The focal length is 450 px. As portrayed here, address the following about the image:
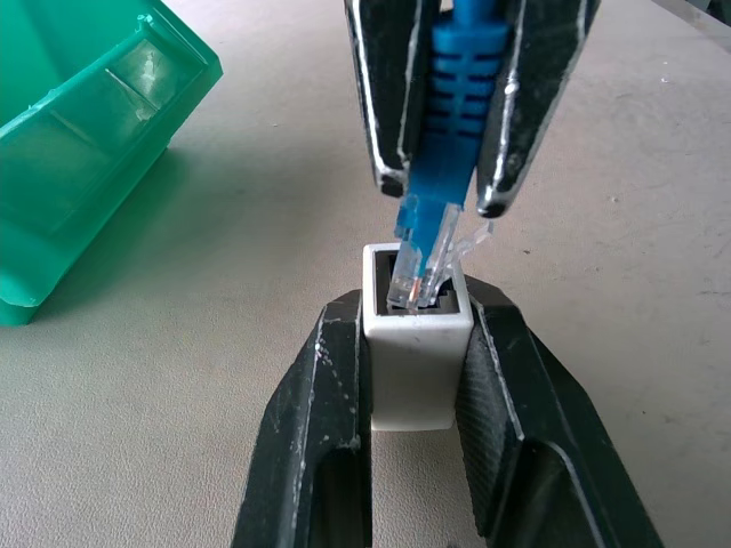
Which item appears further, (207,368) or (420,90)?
(207,368)

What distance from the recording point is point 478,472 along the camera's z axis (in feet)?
0.230

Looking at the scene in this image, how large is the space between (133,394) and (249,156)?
99 millimetres

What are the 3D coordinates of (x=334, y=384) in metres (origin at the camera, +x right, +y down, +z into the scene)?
(-0.005, 0.015, 0.062)

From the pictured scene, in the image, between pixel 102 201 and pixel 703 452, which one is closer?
pixel 703 452

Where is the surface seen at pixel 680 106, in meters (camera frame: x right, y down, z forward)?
(0.123, -0.066, 0.175)

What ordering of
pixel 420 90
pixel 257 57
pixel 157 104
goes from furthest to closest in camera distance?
pixel 257 57, pixel 157 104, pixel 420 90

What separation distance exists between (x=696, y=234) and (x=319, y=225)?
10.7cm

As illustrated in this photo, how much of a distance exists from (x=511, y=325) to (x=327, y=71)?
188 mm

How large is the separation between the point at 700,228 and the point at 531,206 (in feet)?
0.152

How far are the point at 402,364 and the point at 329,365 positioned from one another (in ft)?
0.056

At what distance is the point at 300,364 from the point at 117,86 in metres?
0.111

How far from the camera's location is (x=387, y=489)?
79 millimetres

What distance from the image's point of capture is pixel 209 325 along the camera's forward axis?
0.111 meters

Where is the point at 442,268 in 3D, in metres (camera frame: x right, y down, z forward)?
(0.012, -0.001, 0.073)

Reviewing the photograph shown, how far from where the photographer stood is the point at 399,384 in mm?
81

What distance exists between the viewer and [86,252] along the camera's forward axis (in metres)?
0.134

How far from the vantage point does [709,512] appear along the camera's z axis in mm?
76

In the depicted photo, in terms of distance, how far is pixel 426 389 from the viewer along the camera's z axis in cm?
8.2

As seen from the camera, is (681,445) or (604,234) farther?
(604,234)

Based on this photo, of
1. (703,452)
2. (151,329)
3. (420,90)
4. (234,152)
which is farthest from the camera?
(234,152)

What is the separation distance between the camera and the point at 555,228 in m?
0.129

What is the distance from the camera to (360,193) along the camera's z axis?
0.481ft
